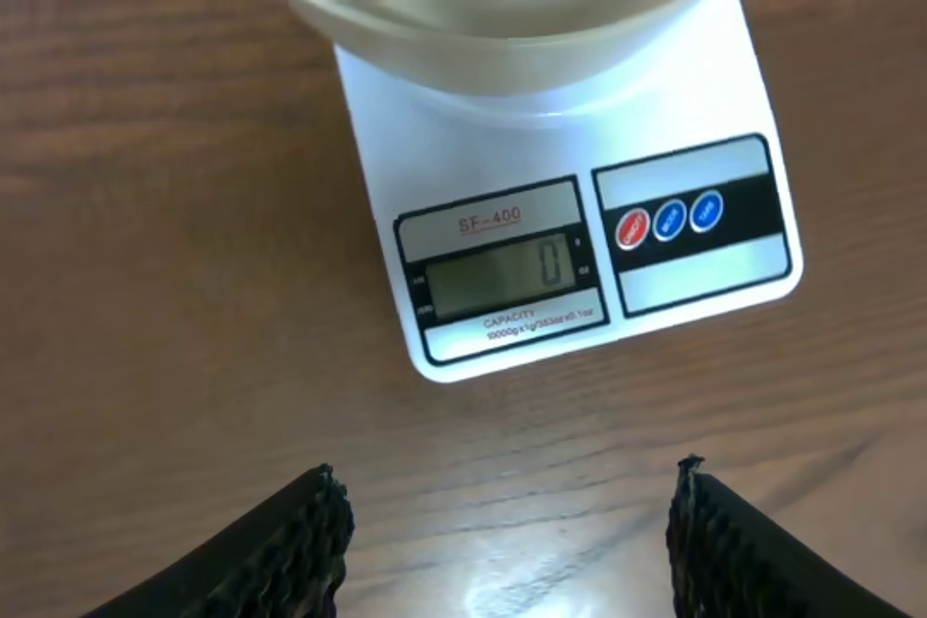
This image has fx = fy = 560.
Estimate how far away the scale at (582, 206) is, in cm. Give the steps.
Real size ≈ 14.9 cm
Edges: (375, 219), (774, 128)
Size in the image = √((774 − 375)² + (219 − 128)²) = 409 px
Distance from the camera = focal length × real size ÷ size in the image = 560 × 14.9 ÷ 409 = 20.4 cm
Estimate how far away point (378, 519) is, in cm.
20.8
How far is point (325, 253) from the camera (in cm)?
21.4
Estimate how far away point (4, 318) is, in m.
0.206
